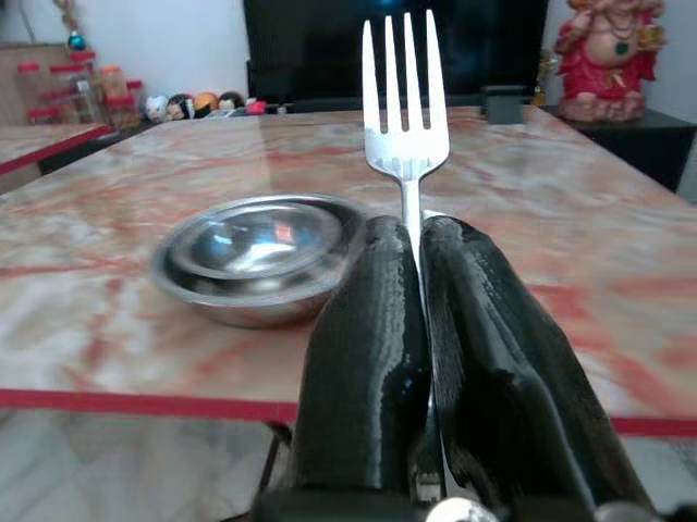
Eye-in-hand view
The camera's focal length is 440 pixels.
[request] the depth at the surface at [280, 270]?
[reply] 27.6 cm
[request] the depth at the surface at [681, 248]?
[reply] 35.7 cm
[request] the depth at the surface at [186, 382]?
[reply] 25.5 cm
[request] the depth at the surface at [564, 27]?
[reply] 129.7 cm
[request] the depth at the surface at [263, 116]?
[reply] 93.4 cm
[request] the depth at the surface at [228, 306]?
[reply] 25.5 cm
